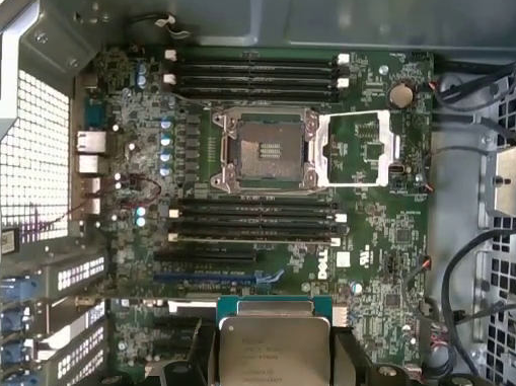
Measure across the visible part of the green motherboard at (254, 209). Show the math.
True size ≈ 29.1 cm
Opposite edges: (102, 212), (427, 207)
Size in the image = √((427 - 102)² + (212 - 207)²) = 325 px
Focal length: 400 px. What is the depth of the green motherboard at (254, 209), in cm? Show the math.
Distance = focal length · true size / size in the image = 400 · 29.1 / 325 = 35.8 cm
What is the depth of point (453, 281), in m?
0.38
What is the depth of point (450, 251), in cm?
37.6
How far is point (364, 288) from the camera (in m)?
0.36
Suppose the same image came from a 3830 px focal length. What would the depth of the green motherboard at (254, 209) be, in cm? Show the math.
Distance = focal length · true size / size in the image = 3830 · 29.1 / 325 = 342.9 cm
